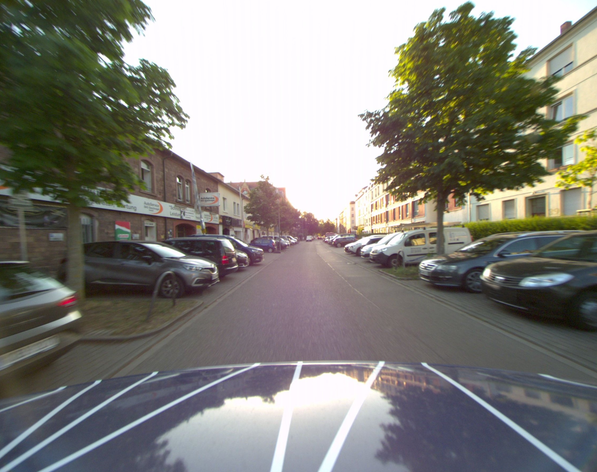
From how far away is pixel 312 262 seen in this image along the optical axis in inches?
631

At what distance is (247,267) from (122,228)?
7323 millimetres

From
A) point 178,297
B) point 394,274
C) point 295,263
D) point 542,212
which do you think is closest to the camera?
point 178,297

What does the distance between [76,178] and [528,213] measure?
2557 centimetres

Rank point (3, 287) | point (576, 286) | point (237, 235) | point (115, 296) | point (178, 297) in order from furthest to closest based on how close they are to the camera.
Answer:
point (237, 235) → point (115, 296) → point (178, 297) → point (576, 286) → point (3, 287)

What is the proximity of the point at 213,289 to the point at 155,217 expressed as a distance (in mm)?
11795

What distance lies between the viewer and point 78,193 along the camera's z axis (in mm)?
4526

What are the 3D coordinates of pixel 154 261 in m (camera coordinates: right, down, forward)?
(-3.76, 0.67, 6.32)

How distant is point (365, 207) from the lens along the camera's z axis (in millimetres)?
77330

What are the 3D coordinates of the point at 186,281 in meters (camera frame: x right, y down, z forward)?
(-2.91, 1.18, 6.27)

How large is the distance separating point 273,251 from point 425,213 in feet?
75.0

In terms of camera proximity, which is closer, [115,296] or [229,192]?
[115,296]

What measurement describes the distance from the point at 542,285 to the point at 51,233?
15047 mm

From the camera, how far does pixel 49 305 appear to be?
2.68 meters

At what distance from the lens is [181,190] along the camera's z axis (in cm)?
1973

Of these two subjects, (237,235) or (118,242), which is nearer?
(118,242)

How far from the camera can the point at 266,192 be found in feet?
94.7

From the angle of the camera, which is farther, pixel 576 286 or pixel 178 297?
pixel 178 297

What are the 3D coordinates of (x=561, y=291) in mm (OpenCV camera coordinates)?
(4015, 853, 3638)

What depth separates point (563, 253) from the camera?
4.58m

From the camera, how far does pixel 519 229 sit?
36.9ft

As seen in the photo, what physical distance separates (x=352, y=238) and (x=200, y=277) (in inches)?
1180

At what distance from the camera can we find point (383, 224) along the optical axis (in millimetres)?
56942
